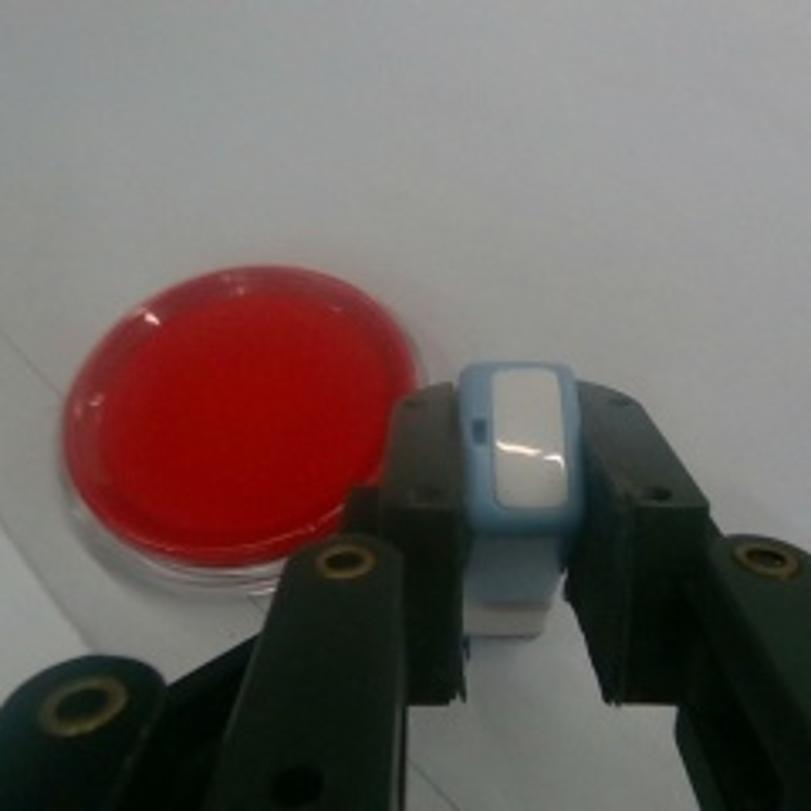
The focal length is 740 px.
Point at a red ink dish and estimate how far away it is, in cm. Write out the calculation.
Pixel: (241, 407)
Opposite edges: (116, 534), (357, 292)
Apparent span = √((357 − 116)² + (534 − 292)²) = 342 px
Real span ≈ 7.4 cm
Distance from the camera = focal length × real span ÷ apparent span = 740 × 7.4 ÷ 342 = 16.0 cm
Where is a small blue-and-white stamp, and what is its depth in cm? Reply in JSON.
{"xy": [515, 491], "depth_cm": 8.6}
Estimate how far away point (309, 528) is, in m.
0.14
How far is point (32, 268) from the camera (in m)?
0.20
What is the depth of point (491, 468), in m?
0.09
